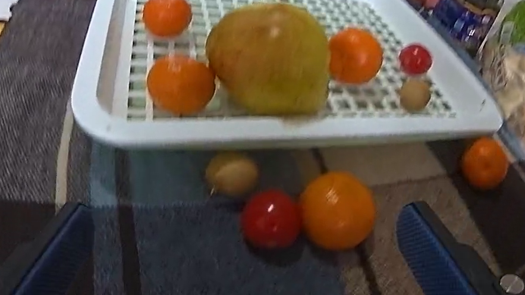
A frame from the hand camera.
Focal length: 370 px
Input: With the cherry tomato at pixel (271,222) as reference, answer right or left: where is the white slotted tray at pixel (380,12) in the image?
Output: Right.
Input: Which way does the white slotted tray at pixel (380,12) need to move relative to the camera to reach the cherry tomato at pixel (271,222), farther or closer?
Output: Closer.
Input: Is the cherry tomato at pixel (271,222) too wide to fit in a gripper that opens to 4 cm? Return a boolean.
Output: False
